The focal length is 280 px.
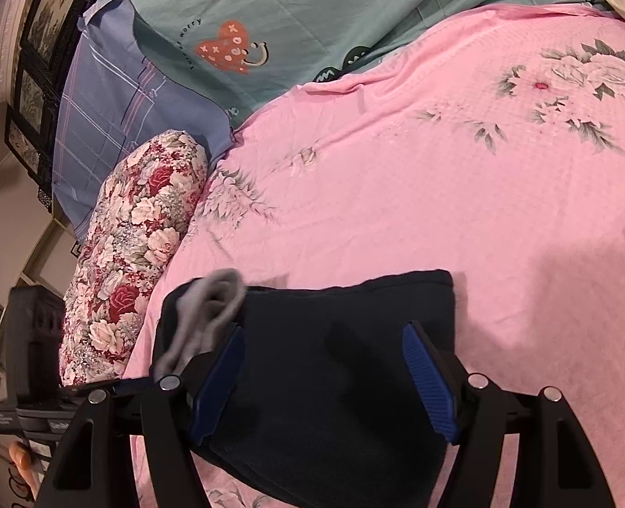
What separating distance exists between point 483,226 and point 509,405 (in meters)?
0.139

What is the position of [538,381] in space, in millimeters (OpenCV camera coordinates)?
(112, 64, 93)

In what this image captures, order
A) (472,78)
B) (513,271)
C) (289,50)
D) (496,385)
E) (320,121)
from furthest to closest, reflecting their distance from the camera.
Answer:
(289,50), (320,121), (472,78), (513,271), (496,385)

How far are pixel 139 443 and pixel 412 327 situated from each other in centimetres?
37.9

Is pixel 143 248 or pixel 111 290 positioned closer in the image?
pixel 111 290

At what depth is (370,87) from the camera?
36.0cm

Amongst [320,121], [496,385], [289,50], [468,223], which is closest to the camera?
[496,385]

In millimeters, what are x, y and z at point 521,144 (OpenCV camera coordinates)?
(176, -94, 174)

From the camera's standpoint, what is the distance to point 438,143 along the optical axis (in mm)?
236

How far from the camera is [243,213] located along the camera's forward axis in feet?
1.362

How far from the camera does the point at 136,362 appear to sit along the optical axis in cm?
40.4

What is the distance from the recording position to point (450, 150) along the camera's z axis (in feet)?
0.729

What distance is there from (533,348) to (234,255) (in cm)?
34.3

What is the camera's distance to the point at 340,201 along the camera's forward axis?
0.282 m

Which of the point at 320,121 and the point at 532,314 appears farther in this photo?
the point at 320,121

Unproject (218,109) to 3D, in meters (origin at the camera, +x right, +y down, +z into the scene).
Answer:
(-0.223, -0.334, 0.560)

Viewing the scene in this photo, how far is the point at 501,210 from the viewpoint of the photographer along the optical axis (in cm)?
16.3

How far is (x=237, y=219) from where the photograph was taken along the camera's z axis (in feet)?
1.371

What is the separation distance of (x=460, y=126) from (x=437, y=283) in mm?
183

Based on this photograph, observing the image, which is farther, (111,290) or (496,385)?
(111,290)

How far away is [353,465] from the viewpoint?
112mm

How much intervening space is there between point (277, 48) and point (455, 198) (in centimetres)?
50.5

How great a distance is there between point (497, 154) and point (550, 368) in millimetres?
174
